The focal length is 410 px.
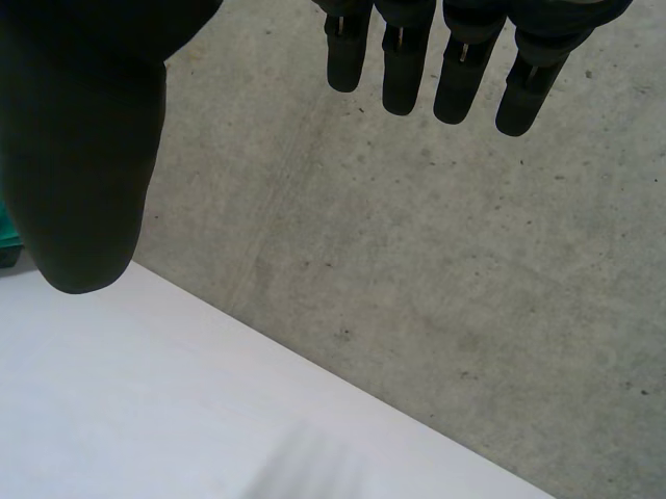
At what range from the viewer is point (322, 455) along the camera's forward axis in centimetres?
47.9

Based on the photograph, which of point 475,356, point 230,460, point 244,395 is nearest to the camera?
point 230,460

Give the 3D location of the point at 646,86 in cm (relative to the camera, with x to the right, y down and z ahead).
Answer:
(44.8, -22.5, 57.3)

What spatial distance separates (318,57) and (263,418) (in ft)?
1.853

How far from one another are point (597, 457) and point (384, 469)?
358mm

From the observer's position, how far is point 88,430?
368 millimetres

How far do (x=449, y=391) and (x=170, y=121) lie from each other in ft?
2.263

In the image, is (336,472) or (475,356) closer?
(336,472)

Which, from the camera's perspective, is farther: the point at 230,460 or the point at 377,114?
the point at 377,114

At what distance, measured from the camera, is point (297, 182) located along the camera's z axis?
2.329 ft

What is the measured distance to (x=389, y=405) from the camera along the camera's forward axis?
68.4 centimetres

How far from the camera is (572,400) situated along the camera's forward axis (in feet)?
2.030

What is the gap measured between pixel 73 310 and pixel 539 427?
0.702 m

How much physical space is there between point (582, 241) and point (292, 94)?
516 mm

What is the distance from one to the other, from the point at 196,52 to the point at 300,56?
0.202 meters

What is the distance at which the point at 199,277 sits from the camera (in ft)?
2.520

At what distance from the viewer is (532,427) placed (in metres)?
0.636

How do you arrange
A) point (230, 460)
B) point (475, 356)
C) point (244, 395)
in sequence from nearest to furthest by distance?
point (230, 460) → point (244, 395) → point (475, 356)

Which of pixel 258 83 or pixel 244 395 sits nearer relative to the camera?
pixel 244 395

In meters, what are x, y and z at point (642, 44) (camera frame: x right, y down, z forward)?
(0.440, -0.285, 0.572)

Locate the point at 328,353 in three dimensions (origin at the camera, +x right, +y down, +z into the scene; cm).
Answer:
(-0.2, 18.7, 71.2)

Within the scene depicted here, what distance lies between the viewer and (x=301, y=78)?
69.8cm

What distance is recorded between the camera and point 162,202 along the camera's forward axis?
77.8 centimetres
